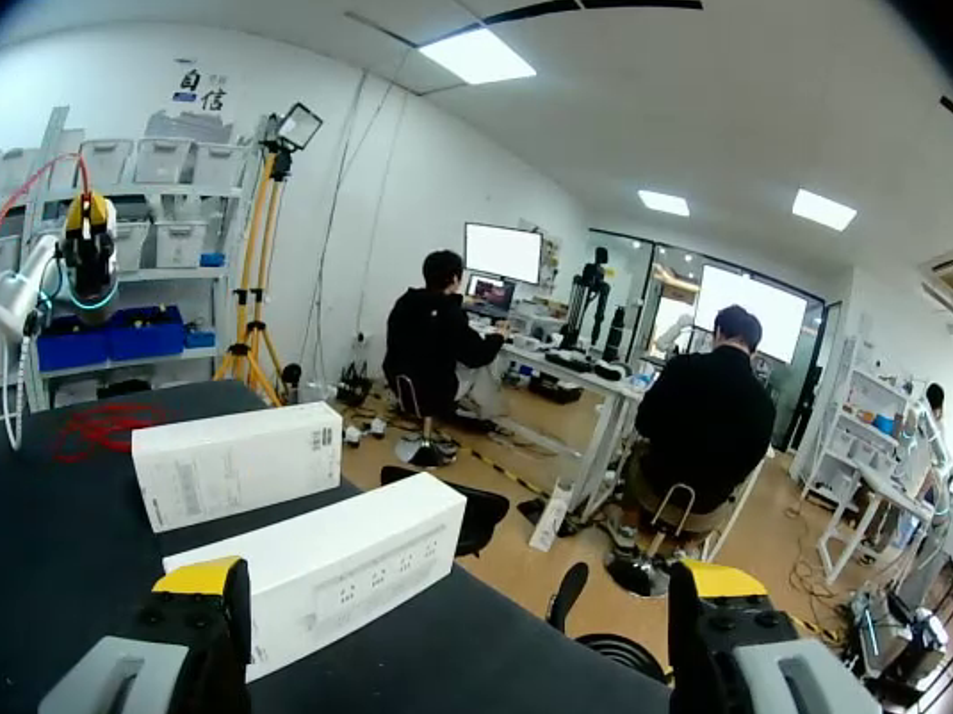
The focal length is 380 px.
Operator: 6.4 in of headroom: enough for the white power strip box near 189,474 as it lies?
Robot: yes
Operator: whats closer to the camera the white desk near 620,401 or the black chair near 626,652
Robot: black chair
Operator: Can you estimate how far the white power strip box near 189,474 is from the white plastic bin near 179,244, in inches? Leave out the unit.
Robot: 64.0
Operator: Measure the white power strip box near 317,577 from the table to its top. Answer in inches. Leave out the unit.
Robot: 4.3
